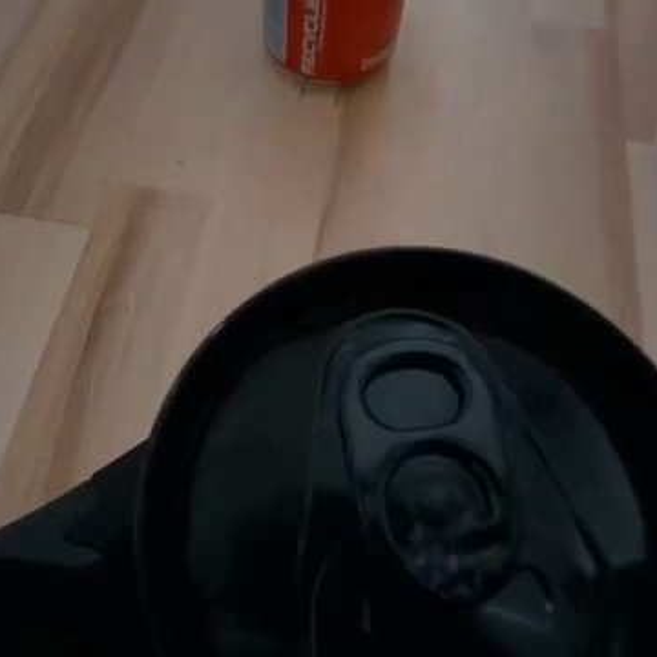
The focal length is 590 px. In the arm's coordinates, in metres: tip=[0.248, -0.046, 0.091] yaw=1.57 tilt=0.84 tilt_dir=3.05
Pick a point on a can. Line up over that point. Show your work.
Can: at (431, 455)
Where the gripper would land: (370, 437)
Error right in the image ≈ 0.001 m
Error up in the image ≈ -0.013 m
Image right, in the arm's axes = (cos(yaw), sin(yaw)) = (cos(1.57), sin(1.57)) = (0.001, 1.000)
Image up, in the arm's axes = (-sin(yaw), cos(yaw)) = (-1.000, 0.001)
Move = error right · image right + error up · image up = 0.001 · (0.001, 1.000) + (-0.013) · (-1.000, 0.001) = (0.013, 0.001) m
New position = tip + move = (0.248, -0.046) + (0.013, 0.001) = (0.261, -0.045) m
Length of the move = √(0.013² + 0.001²) = 0.013 m
Already lined up (within 0.02 m)? 0.013 < 0.02, so yes
